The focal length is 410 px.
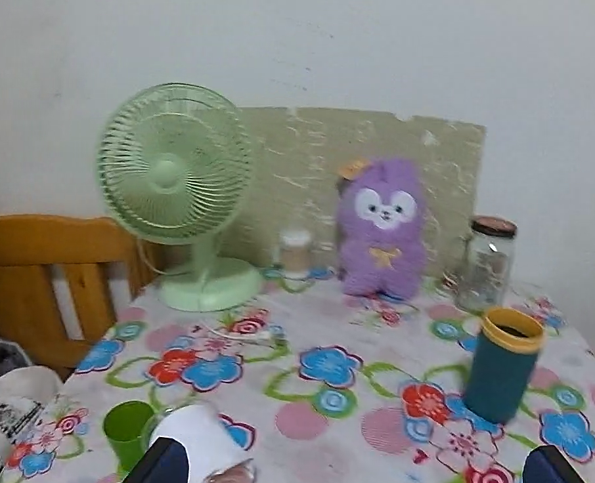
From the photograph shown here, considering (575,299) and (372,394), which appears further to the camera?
(575,299)

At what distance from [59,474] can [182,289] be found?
1.158 feet

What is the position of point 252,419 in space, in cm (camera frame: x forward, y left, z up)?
(37.3, 4.8, -17.4)

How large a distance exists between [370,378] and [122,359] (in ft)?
1.031

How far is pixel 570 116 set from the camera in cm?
58.9

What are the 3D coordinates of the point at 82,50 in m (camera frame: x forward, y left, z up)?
(0.646, 0.423, 0.392)

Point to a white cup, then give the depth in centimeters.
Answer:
(208,453), 25.9 centimeters

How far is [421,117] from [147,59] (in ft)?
1.609

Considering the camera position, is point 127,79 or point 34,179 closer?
point 127,79

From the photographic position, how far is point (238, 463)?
0.260 m

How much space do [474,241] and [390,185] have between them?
158 mm

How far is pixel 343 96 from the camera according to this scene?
642 millimetres

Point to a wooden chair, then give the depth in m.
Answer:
(41, 282), 0.782 m

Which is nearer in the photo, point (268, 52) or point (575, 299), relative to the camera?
point (268, 52)

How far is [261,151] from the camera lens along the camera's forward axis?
68.7cm

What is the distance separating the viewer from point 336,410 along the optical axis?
1.256ft

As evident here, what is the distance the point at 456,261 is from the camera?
2.291ft

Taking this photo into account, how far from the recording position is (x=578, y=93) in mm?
573

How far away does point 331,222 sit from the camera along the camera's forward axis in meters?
0.710

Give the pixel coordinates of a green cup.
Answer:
(127,433)
